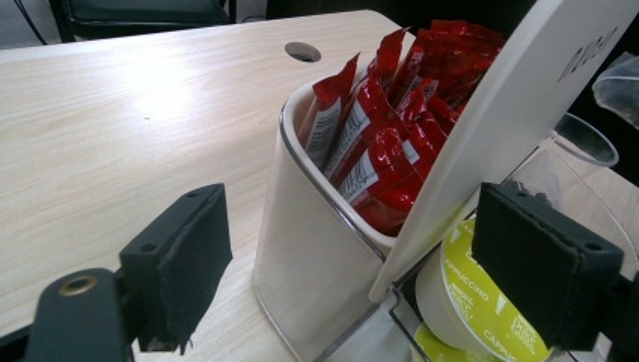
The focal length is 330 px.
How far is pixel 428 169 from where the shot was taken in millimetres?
105

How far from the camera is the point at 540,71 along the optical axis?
65mm

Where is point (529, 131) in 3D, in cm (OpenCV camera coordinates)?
(6.3, -1.5, 9.7)

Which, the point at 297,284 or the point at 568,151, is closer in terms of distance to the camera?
the point at 297,284

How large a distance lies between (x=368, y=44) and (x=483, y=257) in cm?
47.3

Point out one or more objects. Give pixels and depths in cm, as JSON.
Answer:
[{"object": "lime cappuccino capsule", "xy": [483, 297], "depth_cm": 11.6}]

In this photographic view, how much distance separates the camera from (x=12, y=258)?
189 mm

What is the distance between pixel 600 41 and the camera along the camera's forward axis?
0.095m

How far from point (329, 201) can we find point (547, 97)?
0.216 feet

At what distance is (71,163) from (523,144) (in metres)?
0.280

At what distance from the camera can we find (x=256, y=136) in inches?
12.07

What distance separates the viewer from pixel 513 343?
11.1cm

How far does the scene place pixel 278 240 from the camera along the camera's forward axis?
0.151 m

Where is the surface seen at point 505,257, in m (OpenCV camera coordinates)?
(0.044, 0.018, 0.077)

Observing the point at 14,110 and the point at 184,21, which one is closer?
the point at 14,110

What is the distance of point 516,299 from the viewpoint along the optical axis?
0.242ft

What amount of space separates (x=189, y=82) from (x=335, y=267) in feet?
0.938
